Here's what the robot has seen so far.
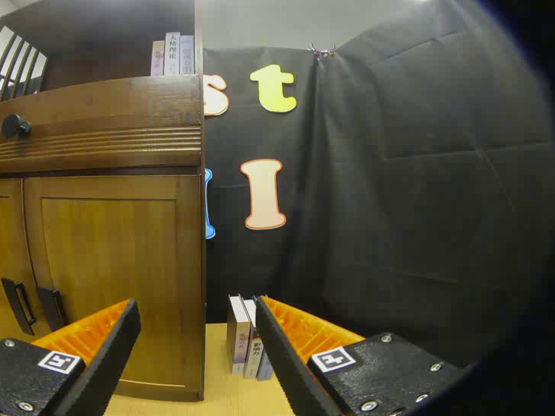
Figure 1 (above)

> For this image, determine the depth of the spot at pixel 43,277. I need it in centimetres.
The spot at pixel 43,277 is at a depth of 23.6 centimeters.
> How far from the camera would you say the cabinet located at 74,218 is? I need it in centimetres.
In this image, the depth of the cabinet located at 74,218 is roughly 24.7 centimeters.
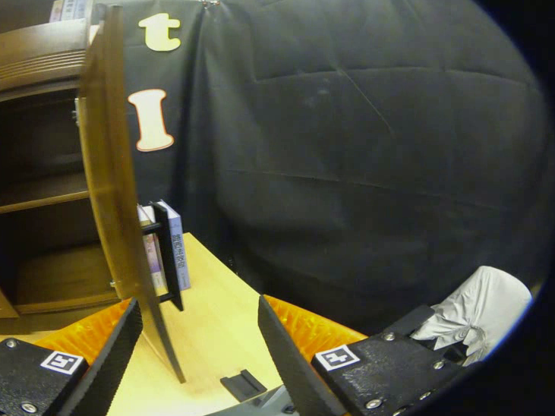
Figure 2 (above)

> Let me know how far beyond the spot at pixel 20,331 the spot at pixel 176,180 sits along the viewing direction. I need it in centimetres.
The distance from the camera to the spot at pixel 176,180 minus the distance to the spot at pixel 20,331 comes out to 72.8 centimeters.
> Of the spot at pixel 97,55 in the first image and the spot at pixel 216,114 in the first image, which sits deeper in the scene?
Given the spot at pixel 97,55 in the first image and the spot at pixel 216,114 in the first image, the farther one from the lens is the spot at pixel 216,114 in the first image.
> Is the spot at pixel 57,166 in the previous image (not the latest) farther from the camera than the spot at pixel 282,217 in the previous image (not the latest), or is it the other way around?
Given the spot at pixel 57,166 in the previous image (not the latest) and the spot at pixel 282,217 in the previous image (not the latest), the farther one from the lens is the spot at pixel 282,217 in the previous image (not the latest).
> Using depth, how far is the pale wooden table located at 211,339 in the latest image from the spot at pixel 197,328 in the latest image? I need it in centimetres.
The direct distance between the pale wooden table located at 211,339 in the latest image and the spot at pixel 197,328 in the latest image works out to 5.0 centimeters.
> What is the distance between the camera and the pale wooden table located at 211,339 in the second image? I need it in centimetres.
The pale wooden table located at 211,339 in the second image is at a depth of 44.5 centimeters.
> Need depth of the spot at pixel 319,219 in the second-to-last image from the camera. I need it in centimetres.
Judging by eye, the spot at pixel 319,219 in the second-to-last image is 101.7 centimeters from the camera.
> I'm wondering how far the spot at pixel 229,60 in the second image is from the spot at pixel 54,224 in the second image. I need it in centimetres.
The distance separating the spot at pixel 54,224 in the second image and the spot at pixel 229,60 in the second image is roughly 99.9 centimeters.
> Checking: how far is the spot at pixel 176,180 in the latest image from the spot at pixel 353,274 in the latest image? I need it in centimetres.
The vector from the spot at pixel 176,180 in the latest image to the spot at pixel 353,274 in the latest image has a length of 82.1 centimeters.
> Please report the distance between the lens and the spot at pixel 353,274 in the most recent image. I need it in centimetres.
The camera's distance to the spot at pixel 353,274 in the most recent image comes out to 73.8 centimeters.
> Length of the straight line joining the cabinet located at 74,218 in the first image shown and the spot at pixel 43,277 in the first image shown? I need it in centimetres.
From the cabinet located at 74,218 in the first image shown to the spot at pixel 43,277 in the first image shown it is 14.6 centimeters.
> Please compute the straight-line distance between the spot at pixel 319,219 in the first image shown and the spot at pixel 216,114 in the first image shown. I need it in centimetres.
A string stretched from the spot at pixel 319,219 in the first image shown to the spot at pixel 216,114 in the first image shown would measure 66.7 centimeters.
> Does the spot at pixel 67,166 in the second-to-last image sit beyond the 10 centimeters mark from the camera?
yep
